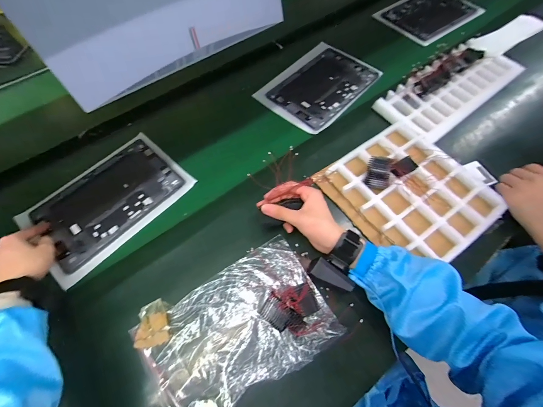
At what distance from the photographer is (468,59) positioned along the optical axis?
576 millimetres

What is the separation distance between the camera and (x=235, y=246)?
50.3cm

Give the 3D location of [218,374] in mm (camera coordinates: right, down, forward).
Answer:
(-76, 247, 356)

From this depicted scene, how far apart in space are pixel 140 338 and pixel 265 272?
0.21 m

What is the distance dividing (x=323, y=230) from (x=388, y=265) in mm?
103

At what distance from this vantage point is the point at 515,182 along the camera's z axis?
0.45 meters

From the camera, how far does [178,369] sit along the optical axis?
35.9cm

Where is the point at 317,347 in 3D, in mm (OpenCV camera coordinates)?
(68, 212, 365)

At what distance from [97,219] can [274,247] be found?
0.34m

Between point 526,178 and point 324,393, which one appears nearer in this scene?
point 324,393

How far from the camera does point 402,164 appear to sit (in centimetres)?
45.8

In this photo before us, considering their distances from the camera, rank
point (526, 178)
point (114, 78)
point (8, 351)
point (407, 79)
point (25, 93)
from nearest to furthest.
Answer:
point (8, 351) → point (526, 178) → point (114, 78) → point (407, 79) → point (25, 93)

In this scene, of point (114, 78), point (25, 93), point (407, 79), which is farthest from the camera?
point (25, 93)

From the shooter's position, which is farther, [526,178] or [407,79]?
[407,79]

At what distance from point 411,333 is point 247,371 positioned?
23.7cm

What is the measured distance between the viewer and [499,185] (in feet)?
1.51

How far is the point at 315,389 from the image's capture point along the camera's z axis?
0.37 meters

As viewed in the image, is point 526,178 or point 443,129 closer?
point 526,178

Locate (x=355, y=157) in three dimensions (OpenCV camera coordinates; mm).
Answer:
(171, -93, 502)

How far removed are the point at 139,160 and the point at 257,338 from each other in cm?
43.0

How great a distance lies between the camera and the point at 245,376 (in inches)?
13.87

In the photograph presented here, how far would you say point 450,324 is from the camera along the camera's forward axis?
329mm

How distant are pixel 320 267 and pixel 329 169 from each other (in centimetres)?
20.8
